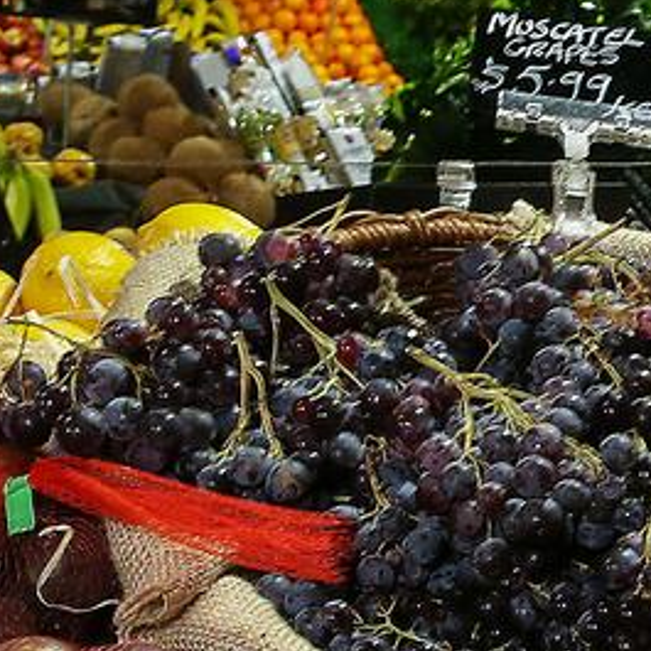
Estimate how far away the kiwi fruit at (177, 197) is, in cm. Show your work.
Opposite edges: (140, 206), (202, 186)
Real span ≈ 10.8 cm
Span in pixels = √((202 − 140)² + (206 − 186)²) = 65 px
Focal length ≈ 2180 px
Depth = focal length × real span / span in pixels = 2180 × 10.8 / 65 = 362.2 cm
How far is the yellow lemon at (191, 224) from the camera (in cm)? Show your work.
Opposite edges: (135, 242), (261, 230)
Real span ≈ 19.0 cm
Span in pixels = √((261 − 135)² + (242 − 230)²) = 127 px
Depth = focal length × real span / span in pixels = 2180 × 19.0 / 127 = 326.1 cm
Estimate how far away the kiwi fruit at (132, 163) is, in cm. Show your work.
Opposite edges: (99, 159), (165, 159)
Real span ≈ 14.0 cm
Span in pixels = 165 − 99 = 66 px
Depth = focal length × real span / span in pixels = 2180 × 14.0 / 66 = 462.4 cm
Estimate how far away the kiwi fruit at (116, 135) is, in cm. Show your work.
Opposite edges: (87, 143), (140, 143)
Real span ≈ 11.8 cm
Span in pixels = 140 − 87 = 53 px
Depth = focal length × real span / span in pixels = 2180 × 11.8 / 53 = 485.4 cm
